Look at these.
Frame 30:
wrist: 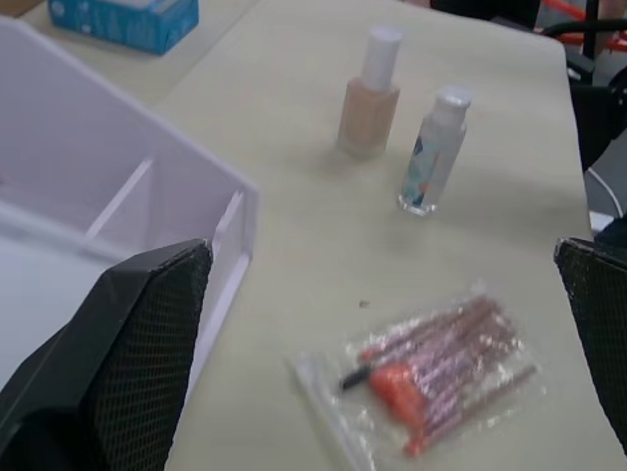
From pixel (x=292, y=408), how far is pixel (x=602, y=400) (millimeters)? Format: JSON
{"value_mm": 220}
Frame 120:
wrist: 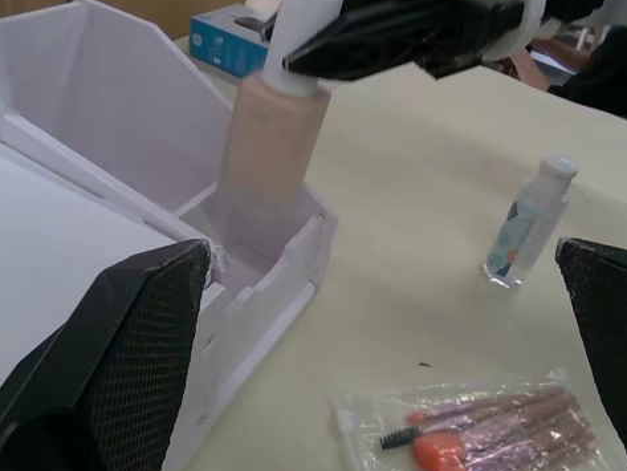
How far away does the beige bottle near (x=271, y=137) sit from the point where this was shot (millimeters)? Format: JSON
{"value_mm": 246}
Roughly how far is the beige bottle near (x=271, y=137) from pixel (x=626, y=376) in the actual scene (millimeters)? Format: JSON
{"value_mm": 194}
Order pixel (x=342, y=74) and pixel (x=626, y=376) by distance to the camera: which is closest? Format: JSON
{"value": "pixel (x=626, y=376)"}
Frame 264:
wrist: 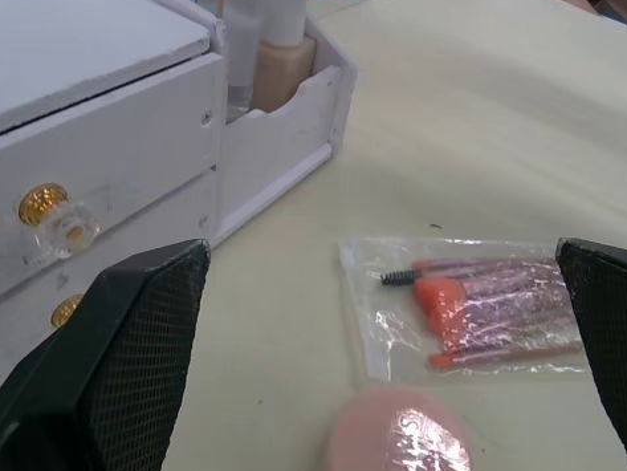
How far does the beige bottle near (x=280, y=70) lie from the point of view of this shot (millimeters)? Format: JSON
{"value_mm": 279}
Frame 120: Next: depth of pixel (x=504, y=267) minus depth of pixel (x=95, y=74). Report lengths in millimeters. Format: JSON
{"value_mm": 63}
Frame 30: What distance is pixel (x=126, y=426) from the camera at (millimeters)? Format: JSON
{"value_mm": 67}
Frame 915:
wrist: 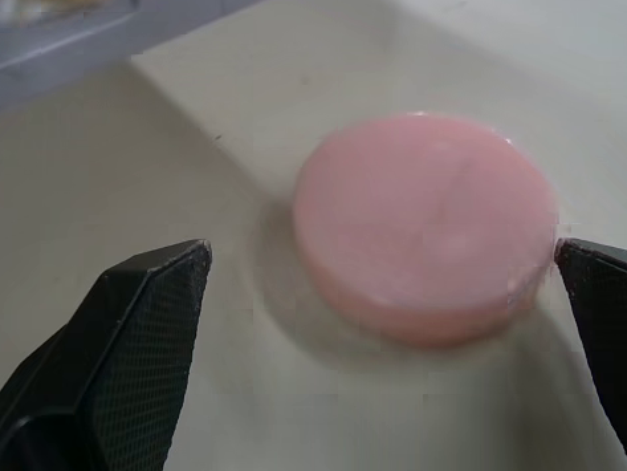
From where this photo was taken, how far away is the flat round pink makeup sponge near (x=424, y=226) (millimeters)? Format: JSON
{"value_mm": 99}
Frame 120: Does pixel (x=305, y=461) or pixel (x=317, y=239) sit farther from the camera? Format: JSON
{"value": "pixel (x=317, y=239)"}
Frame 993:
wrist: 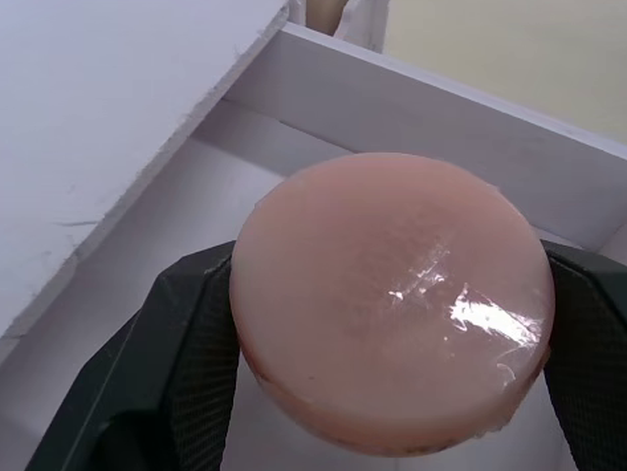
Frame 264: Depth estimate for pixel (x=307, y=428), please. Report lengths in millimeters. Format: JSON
{"value_mm": 211}
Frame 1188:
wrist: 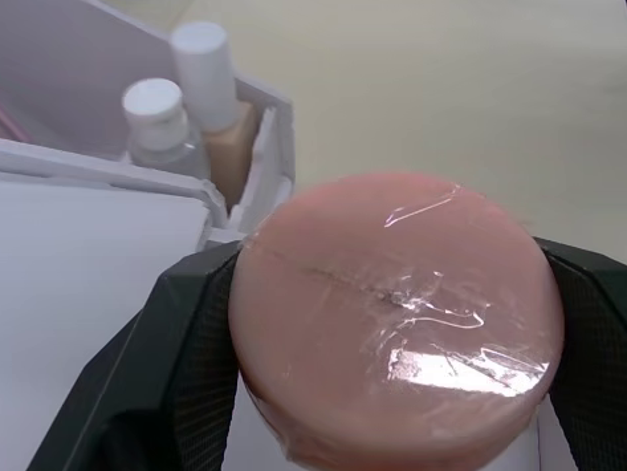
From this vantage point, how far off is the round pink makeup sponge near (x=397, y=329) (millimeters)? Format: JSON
{"value_mm": 80}
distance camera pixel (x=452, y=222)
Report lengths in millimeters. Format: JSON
{"value_mm": 92}
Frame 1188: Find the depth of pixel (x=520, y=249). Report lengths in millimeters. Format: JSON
{"value_mm": 88}
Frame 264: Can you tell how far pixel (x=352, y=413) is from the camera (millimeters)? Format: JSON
{"value_mm": 212}
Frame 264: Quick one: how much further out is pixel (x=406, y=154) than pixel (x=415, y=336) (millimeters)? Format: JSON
{"value_mm": 108}
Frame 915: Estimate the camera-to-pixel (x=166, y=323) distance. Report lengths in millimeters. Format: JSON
{"value_mm": 87}
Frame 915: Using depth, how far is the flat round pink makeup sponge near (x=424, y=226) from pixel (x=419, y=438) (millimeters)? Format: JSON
{"value_mm": 37}
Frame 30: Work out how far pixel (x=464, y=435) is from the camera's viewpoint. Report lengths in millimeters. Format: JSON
{"value_mm": 282}
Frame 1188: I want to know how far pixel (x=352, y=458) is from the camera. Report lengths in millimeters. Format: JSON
{"value_mm": 74}
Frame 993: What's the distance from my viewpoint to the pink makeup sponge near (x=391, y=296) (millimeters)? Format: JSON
{"value_mm": 83}
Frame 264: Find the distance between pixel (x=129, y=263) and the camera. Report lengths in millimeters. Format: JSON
{"value_mm": 83}
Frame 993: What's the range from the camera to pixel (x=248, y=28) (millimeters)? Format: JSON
{"value_mm": 143}
